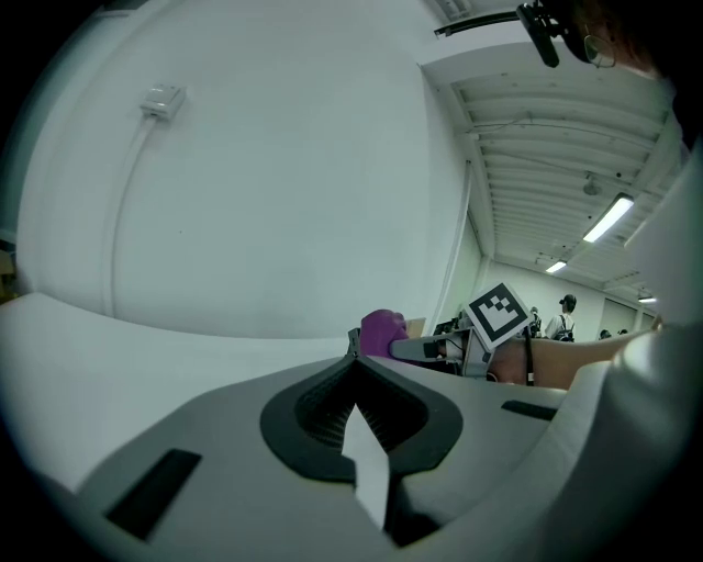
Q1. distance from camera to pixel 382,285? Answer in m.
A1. 0.828

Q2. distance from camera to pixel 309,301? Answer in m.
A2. 0.562

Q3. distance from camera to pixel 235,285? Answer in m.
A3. 0.392

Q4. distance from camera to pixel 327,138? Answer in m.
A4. 0.446

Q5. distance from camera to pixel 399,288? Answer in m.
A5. 0.951

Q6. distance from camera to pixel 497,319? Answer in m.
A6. 0.154

